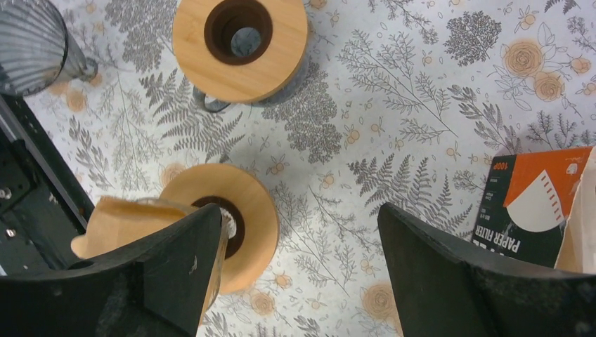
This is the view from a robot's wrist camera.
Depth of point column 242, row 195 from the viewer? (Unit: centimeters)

about 27.3 centimeters

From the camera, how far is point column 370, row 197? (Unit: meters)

about 0.353 meters

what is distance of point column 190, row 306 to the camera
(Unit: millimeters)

about 109 millimeters

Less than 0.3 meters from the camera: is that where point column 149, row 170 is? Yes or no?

no

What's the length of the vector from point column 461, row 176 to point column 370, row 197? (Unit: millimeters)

about 104 millimeters

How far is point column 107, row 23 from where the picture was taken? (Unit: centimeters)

about 39.4 centimeters

